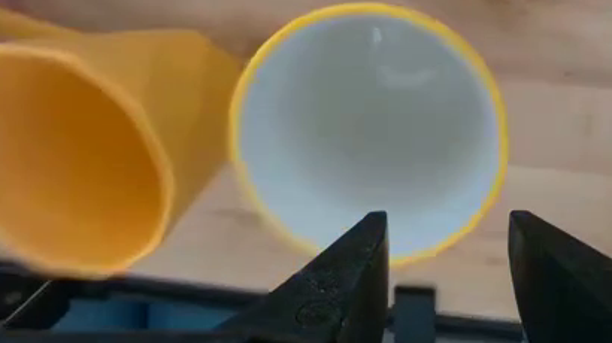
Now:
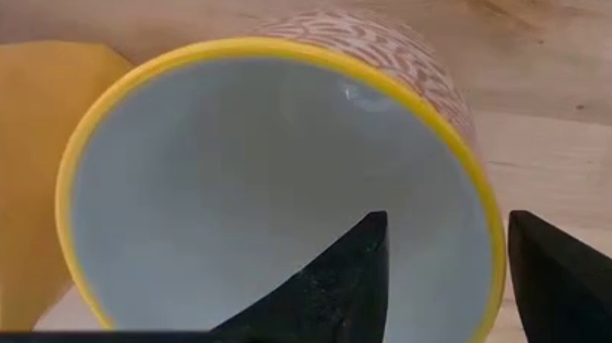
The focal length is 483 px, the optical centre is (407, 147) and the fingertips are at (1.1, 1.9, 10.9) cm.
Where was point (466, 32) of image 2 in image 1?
[479, 17]
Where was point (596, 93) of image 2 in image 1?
[578, 62]
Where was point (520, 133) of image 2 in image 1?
[522, 95]
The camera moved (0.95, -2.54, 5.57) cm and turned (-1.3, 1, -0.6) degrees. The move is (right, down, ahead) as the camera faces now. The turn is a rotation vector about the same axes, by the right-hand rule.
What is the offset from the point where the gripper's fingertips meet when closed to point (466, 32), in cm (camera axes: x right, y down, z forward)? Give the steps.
In image 1: (479, 17)
Lens distortion: small
With the camera's turn undone = (479, 17) rotated by (1.3, -1, 0.6) degrees = (472, 6)
Disparity in y = 6 - 32 = -26 px
Pixels from centre = 6 - 147 = -141 px
Depth = (focal length * move down - pixels from centre * move ahead) / disparity = (483 * (-2.54) - (-141) * 5.57) / (-26) = (-1226.82 - (-785.37)) / (-26) = -441.45 / (-26) = 17.0 cm
Right of the camera = (x - centre x) * depth / focal length = (466 - 407) * 17.0 / 483 = 2.1 cm
Down from the camera = (y - centre y) * depth / focal length = (32 - 147) * 17.0 / 483 = -4.0 cm
From the fingertips = (right, down, depth) - fingertips = (2.1, -4.0, 17.0) - (1.1, 1.9, 10.9) = (1.0, -5.9, 6.1) cm
Between the fingers? no
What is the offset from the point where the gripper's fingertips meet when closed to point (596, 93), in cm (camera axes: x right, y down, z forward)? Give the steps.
In image 1: (578, 62)
Lens distortion: small
With the camera's turn undone = (578, 62) rotated by (1.3, -1, 0.6) degrees = (570, 53)
Disparity in y = 53 - 93 = -40 px
Pixels from centre = 53 - 147 = -94 px
Depth = (focal length * move down - pixels from centre * move ahead) / disparity = (483 * (-2.54) - (-94) * 5.57) / (-40) = (-1226.82 - (-523.58)) / (-40) = -703.24 / (-40) = 17.6 cm
Right of the camera = (x - centre x) * depth / focal length = (596 - 407) * 17.6 / 483 = 6.9 cm
Down from the camera = (y - centre y) * depth / focal length = (93 - 147) * 17.6 / 483 = -2.0 cm
From the fingertips = (right, down, depth) - fingertips = (6.9, -2.0, 17.6) - (1.1, 1.9, 10.9) = (5.8, -3.9, 6.7) cm
Between the fingers? no
